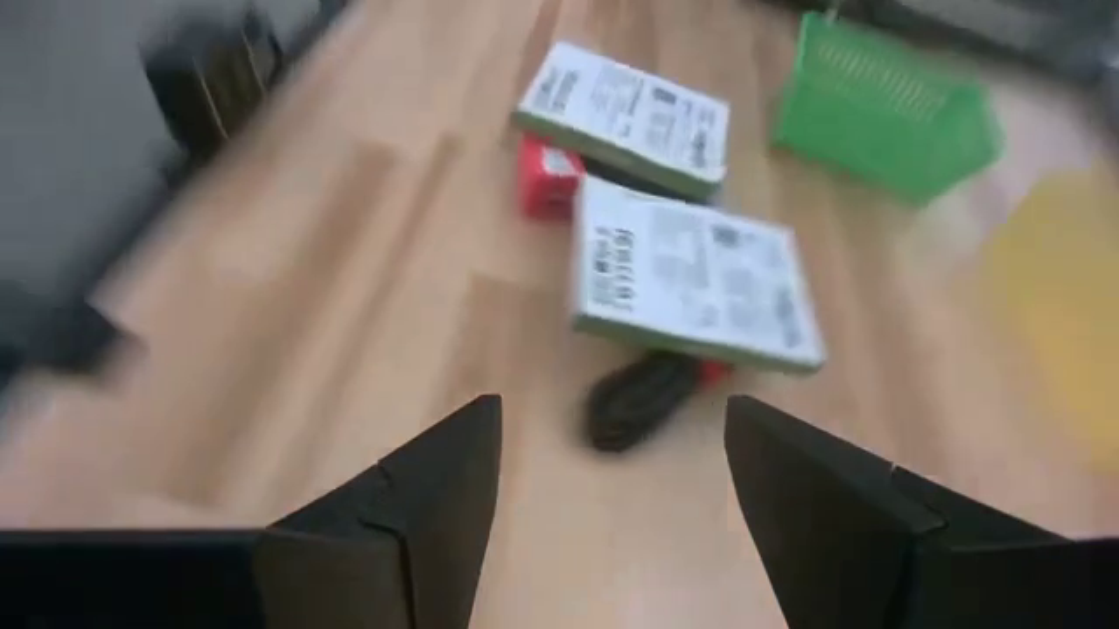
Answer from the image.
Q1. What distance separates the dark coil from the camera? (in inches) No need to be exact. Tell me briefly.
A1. The camera is separated from the dark coil by 10 inches.

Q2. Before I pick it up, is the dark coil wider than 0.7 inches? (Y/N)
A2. Y

